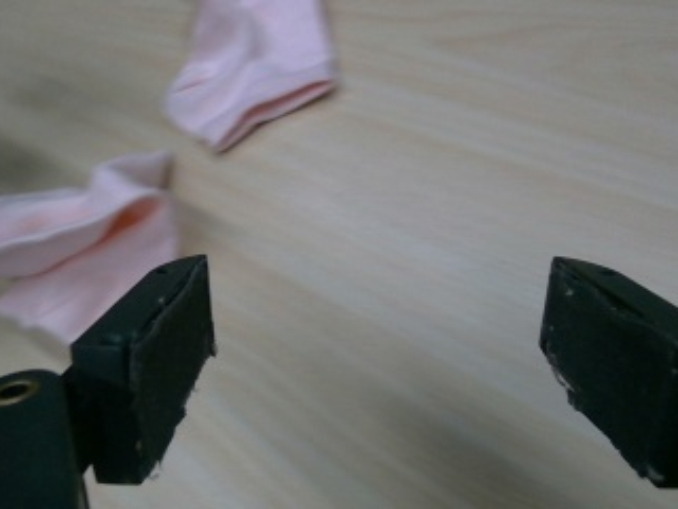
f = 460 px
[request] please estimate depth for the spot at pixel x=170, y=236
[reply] 0.20m
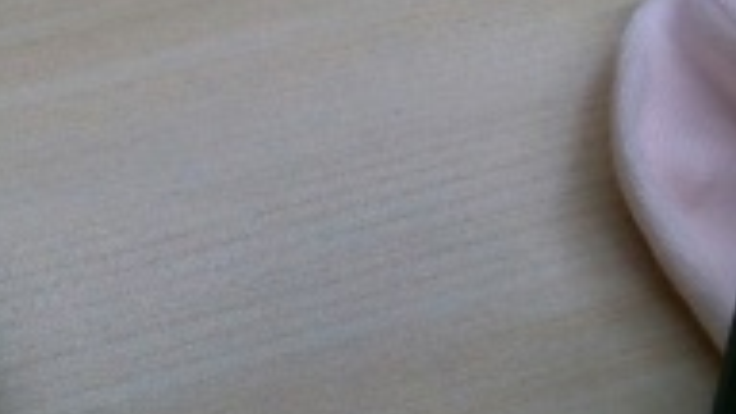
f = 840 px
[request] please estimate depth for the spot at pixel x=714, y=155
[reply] 0.11m
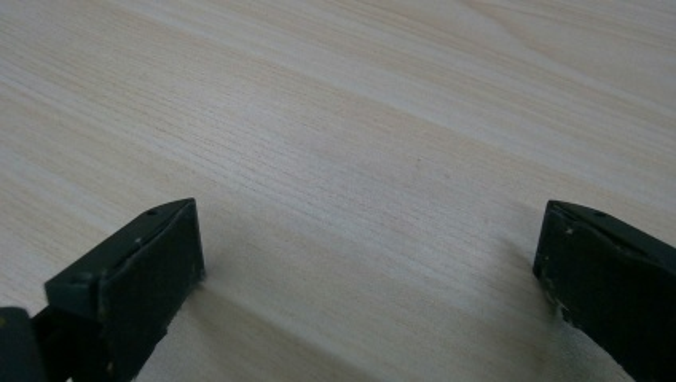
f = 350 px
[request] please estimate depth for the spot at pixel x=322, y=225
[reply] 0.11m
